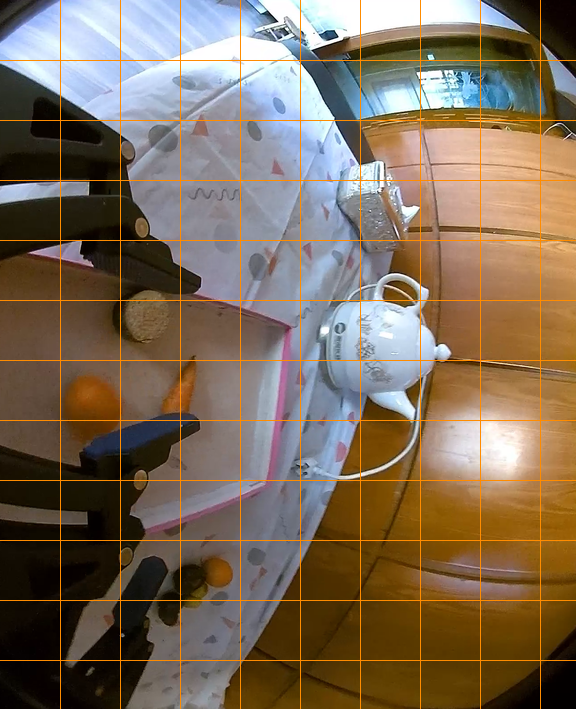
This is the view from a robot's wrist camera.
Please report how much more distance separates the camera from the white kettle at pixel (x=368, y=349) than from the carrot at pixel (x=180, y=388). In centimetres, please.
17.1
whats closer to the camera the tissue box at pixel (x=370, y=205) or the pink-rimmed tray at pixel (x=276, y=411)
pink-rimmed tray
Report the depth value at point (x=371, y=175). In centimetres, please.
41.0
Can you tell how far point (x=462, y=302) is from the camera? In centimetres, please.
49.7
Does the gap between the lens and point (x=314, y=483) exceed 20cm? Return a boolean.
true
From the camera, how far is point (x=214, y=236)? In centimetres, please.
22.7
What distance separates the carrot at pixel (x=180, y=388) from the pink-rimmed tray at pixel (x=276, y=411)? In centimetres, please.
12.1
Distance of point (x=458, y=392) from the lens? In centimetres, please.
43.9
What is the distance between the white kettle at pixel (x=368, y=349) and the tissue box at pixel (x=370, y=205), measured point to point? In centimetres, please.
26.7
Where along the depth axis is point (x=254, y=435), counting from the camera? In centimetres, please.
29.6
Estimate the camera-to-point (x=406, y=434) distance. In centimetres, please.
45.9
